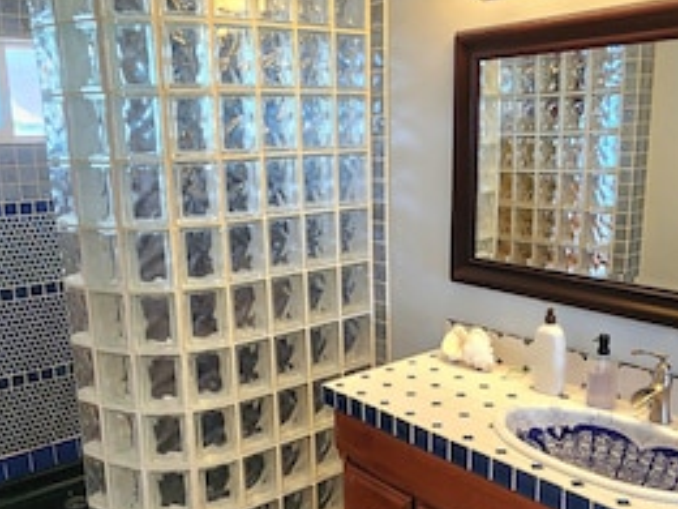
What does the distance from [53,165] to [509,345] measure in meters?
1.50

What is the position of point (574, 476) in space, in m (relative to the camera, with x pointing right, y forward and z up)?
(0.48, 1.37, -0.45)

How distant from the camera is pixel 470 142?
2.06 metres

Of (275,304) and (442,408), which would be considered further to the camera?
(275,304)

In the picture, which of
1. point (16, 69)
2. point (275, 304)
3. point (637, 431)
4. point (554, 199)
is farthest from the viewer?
point (16, 69)

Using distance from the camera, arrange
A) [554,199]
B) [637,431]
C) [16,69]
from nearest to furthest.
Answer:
[637,431]
[554,199]
[16,69]

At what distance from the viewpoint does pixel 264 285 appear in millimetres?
2185

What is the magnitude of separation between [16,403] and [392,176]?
1.94 meters

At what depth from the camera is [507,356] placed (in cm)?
203

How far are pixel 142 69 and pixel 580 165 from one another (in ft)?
4.03

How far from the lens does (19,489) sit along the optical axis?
2884mm

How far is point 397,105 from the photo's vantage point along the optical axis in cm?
230

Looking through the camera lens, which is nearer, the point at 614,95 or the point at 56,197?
the point at 614,95

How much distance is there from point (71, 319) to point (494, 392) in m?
1.35

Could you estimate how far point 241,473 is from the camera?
222cm

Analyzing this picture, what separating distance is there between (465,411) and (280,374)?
2.54ft

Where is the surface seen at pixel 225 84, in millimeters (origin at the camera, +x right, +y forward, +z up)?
(-334, 2031, 494)

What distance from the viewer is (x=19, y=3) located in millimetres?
2837

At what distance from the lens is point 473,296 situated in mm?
2143

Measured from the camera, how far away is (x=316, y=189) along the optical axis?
227 centimetres

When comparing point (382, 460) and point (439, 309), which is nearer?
point (382, 460)

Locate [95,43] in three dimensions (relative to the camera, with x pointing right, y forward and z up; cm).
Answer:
(-68, 193, 58)

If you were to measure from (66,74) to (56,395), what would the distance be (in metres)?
1.65
